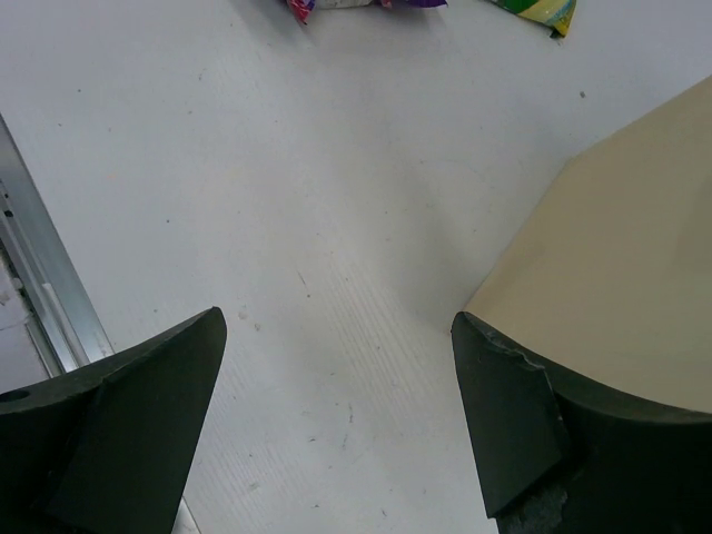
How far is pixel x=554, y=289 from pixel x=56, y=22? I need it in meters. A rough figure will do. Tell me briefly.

Straight line: 0.44 meters.

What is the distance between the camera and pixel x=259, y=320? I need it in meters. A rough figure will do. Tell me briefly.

0.36 meters or so.

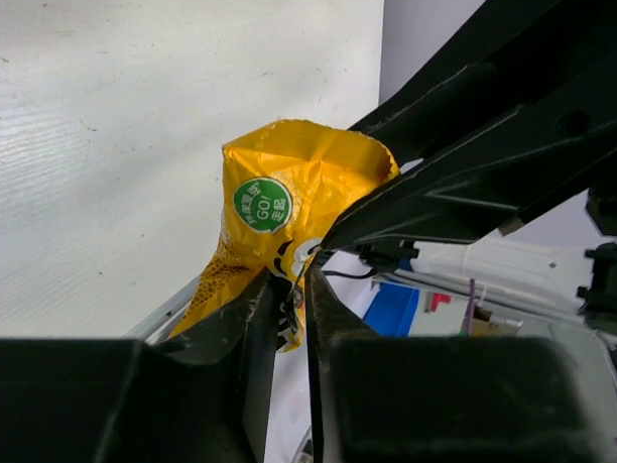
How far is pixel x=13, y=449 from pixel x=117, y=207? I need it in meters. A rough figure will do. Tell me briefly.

Straight line: 0.27 meters.

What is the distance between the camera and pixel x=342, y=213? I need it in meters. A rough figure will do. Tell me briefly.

0.12 meters or so.

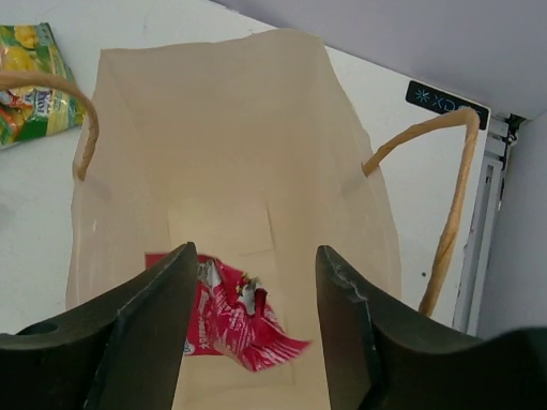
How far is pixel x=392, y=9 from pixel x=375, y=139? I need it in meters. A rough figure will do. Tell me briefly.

Straight line: 0.15 meters.

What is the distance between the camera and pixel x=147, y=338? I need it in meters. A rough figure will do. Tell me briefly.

0.09 meters or so.

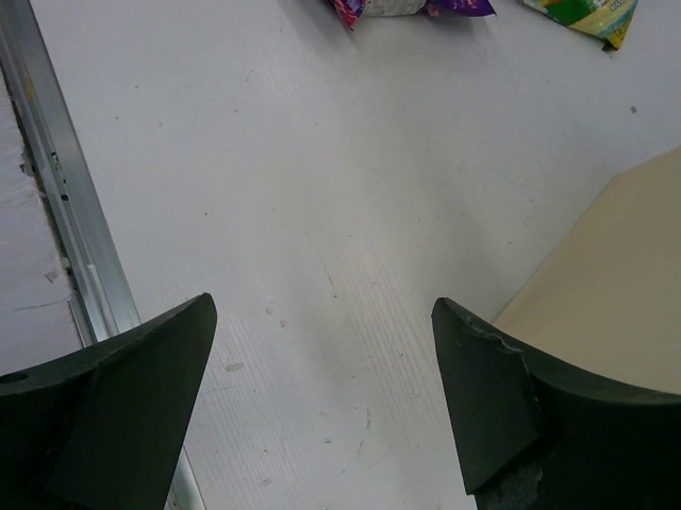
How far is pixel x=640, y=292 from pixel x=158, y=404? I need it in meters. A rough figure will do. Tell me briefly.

Straight line: 0.22 meters.

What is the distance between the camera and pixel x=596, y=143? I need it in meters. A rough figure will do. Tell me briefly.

0.38 meters or so.

